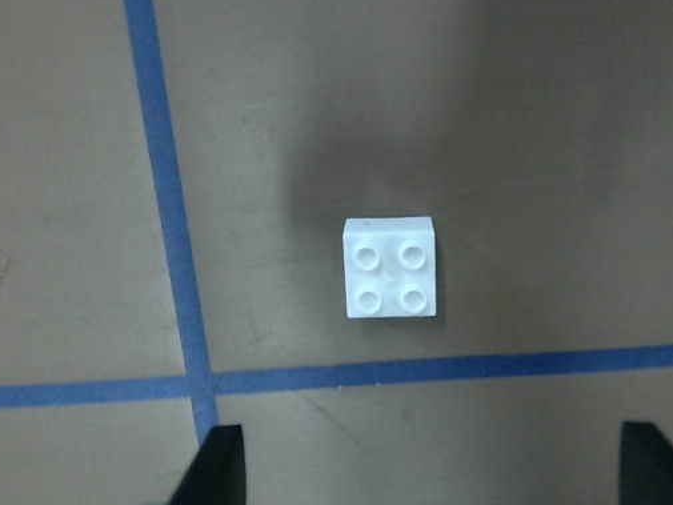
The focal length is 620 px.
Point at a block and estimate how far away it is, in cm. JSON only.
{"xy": [388, 252], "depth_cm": 21.6}
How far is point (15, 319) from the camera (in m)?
0.243
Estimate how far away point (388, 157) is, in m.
0.225
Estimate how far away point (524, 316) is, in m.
0.241
